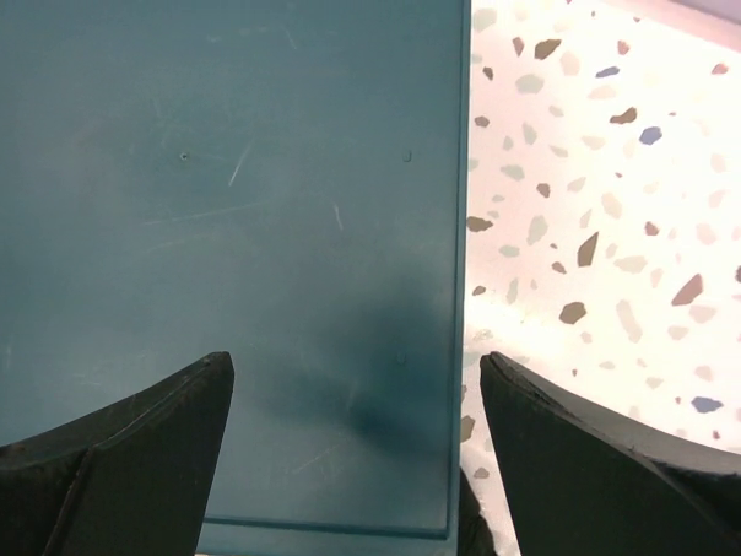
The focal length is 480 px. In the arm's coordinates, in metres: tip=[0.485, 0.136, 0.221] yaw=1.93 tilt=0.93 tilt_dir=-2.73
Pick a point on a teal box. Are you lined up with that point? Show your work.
Teal box: at (215, 221)
Spot straight below the gripper: (362, 353)
Gap right in the image ~ -0.060 m
Gap up in the image ~ 0.053 m
Image right, in the arm's axes = (cos(yaw), sin(yaw)) = (cos(1.93), sin(1.93)) = (-0.352, 0.936)
Image up, in the arm's axes = (-sin(yaw), cos(yaw)) = (-0.936, -0.352)
Move = gap right * image right + gap up * image up = -0.060 * (-0.352, 0.936) + 0.053 * (-0.936, -0.352) = (-0.028, -0.075) m
Goal = tip + move = (0.485, 0.136) + (-0.028, -0.075) = (0.457, 0.061) m
Length of the move = sqrt((-0.028)**2 + (-0.075)**2) = 0.080 m
Lined up (within 0.02 m)? 0.080 >= 0.02, so no
